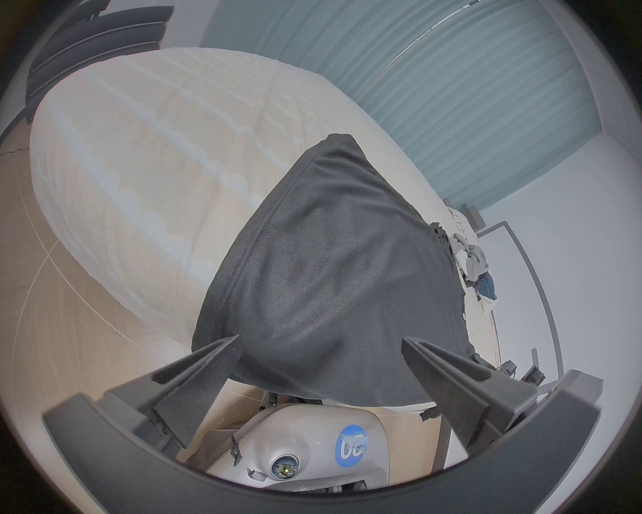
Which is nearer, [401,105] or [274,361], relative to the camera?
[274,361]

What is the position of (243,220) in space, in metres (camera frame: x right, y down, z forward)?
(-0.062, -0.030, 0.132)

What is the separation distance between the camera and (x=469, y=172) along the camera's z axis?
1.257m

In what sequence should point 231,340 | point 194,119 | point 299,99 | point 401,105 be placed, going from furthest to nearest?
point 401,105, point 299,99, point 194,119, point 231,340

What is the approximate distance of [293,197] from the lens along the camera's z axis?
0.563 ft

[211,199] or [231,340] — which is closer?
[231,340]

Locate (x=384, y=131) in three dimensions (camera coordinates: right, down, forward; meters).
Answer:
(0.404, -0.800, 0.915)

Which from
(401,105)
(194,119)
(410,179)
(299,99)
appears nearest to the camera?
(194,119)

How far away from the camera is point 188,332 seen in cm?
10.9

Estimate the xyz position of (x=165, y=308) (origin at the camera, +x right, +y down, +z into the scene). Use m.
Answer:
(-0.114, 0.038, 0.098)

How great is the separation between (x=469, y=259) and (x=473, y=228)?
1.356 m

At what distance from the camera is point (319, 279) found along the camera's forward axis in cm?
15.1

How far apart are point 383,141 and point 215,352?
2.975ft

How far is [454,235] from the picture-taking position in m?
0.674

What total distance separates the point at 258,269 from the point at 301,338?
6.2 cm

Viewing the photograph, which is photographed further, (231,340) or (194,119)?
(194,119)

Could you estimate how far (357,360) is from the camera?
14.9 cm

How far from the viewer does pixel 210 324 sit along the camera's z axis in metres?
0.100

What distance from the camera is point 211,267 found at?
107 mm

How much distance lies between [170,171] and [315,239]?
0.467 feet

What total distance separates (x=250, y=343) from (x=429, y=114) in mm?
1786

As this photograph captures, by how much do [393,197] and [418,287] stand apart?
0.663ft

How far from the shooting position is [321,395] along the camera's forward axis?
4.78 inches
